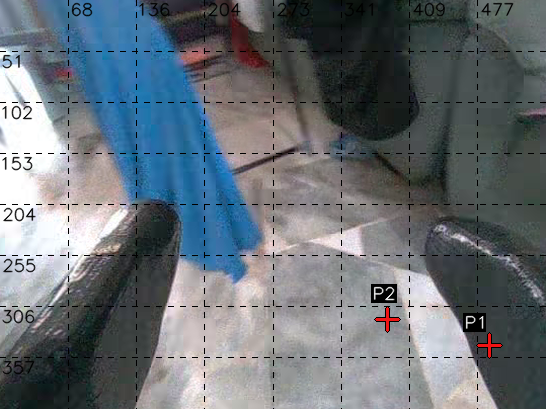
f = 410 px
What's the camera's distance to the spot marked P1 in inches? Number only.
3.0

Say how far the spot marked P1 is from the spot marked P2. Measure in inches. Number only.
34.2

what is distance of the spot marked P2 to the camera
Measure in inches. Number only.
35.1

